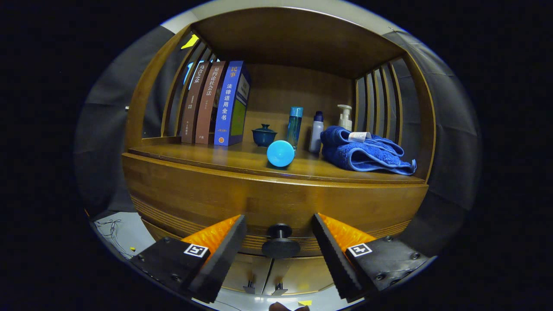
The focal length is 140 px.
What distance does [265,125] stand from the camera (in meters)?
0.377

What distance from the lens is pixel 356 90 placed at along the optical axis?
1.380 ft

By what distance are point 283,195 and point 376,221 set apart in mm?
145

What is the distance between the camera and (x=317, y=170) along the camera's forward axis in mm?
171

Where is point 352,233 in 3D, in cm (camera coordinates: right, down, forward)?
(6.1, 6.9, 9.1)

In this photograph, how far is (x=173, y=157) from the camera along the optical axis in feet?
0.454

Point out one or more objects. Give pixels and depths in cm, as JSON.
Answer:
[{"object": "countertop", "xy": [194, 157], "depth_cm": 15.7}, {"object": "drawer", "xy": [276, 207], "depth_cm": 13.4}, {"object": "small dark teal lidded cup", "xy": [264, 135], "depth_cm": 37.3}, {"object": "tall blue bottle", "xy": [295, 126], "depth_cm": 37.8}, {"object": "bright blue ball", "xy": [280, 153], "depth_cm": 16.0}, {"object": "folded blue towel", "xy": [365, 153], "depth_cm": 18.5}]

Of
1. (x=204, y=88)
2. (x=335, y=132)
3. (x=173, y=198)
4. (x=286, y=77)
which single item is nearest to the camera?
(x=173, y=198)

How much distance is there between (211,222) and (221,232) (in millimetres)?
50

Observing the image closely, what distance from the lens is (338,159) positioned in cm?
21.2

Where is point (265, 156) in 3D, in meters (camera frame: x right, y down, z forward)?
(-0.023, -0.009, 0.231)

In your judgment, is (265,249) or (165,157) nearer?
(265,249)

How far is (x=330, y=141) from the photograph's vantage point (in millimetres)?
254

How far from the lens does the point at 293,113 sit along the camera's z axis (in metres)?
0.365

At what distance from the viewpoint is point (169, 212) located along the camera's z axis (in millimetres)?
135

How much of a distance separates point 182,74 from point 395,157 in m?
0.518

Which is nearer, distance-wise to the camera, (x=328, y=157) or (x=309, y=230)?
(x=309, y=230)

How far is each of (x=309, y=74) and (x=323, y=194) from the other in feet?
1.684
